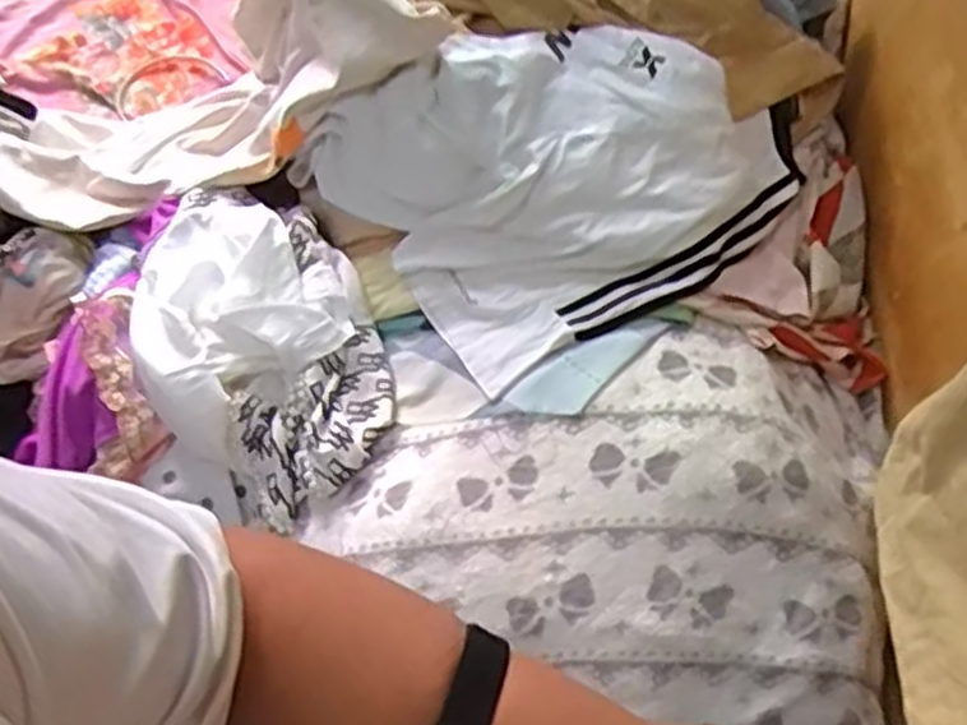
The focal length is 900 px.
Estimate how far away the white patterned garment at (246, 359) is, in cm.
87.2
